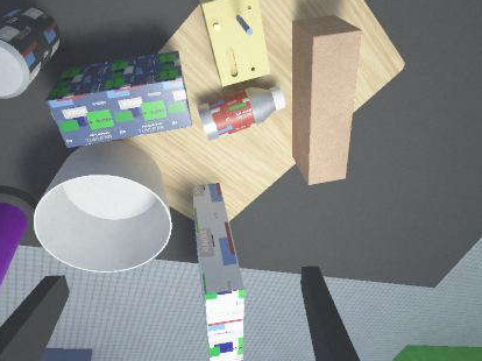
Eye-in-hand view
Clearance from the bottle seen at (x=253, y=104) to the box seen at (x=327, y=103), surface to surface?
19 mm
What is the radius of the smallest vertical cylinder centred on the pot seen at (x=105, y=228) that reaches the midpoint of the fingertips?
241 mm
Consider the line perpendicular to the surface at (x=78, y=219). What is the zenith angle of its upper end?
83 degrees
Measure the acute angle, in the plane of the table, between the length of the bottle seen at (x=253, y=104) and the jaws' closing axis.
14 degrees
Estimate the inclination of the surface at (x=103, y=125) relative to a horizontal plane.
0 degrees
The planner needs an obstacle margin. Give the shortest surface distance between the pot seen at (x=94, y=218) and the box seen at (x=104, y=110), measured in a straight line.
37 mm
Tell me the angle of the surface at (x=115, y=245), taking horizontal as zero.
84 degrees
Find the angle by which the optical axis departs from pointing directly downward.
37 degrees
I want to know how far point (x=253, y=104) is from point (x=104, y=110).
179 mm
